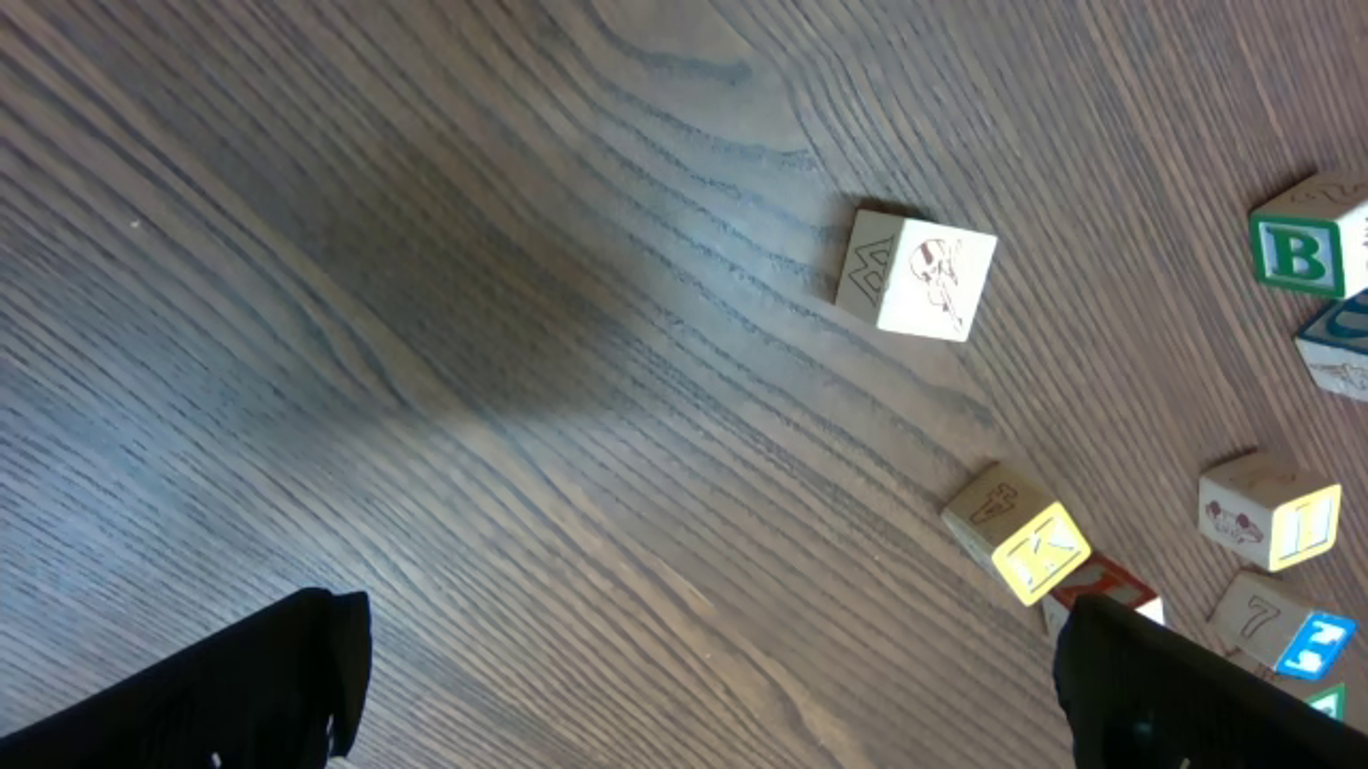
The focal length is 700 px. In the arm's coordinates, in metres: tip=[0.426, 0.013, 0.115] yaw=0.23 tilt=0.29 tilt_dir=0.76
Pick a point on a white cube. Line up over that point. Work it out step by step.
White cube: pixel (913, 276)
Spot straight below the gripper: (582, 377)
Error right in the image ~ 0.086 m
Error up in the image ~ 0.032 m
Image right, in the arm's axes = (cos(yaw), sin(yaw)) = (cos(0.23), sin(0.23)) = (0.974, 0.228)
Image up, in the arm's axes = (-sin(yaw), cos(yaw)) = (-0.228, 0.974)
Move = error right * image right + error up * image up = 0.086 * (0.974, 0.228) + 0.032 * (-0.228, 0.974) = (0.076, 0.051) m
New position = tip + move = (0.426, 0.013) + (0.076, 0.051) = (0.502, 0.064) m
Length of the move = sqrt(0.076**2 + 0.051**2) = 0.092 m
Already lined up (within 0.02 m)? 0.092 >= 0.02, so no
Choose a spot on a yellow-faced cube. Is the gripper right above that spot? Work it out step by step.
Yellow-faced cube: pixel (1009, 522)
Spot straight below the gripper: (582, 377)
Error right in the image ~ 0.135 m
Error up in the image ~ -0.051 m
Image right, in the arm's axes = (cos(yaw), sin(yaw)) = (cos(0.23), sin(0.23)) = (0.974, 0.228)
Image up, in the arm's axes = (-sin(yaw), cos(yaw)) = (-0.228, 0.974)
Move = error right * image right + error up * image up = 0.135 * (0.974, 0.228) + (-0.051) * (-0.228, 0.974) = (0.143, -0.019) m
New position = tip + move = (0.426, 0.013) + (0.143, -0.019) = (0.569, -0.006) m
Length of the move = sqrt(0.143**2 + (-0.019)**2) = 0.144 m
Lined up (within 0.02 m)? 0.144 >= 0.02, so no
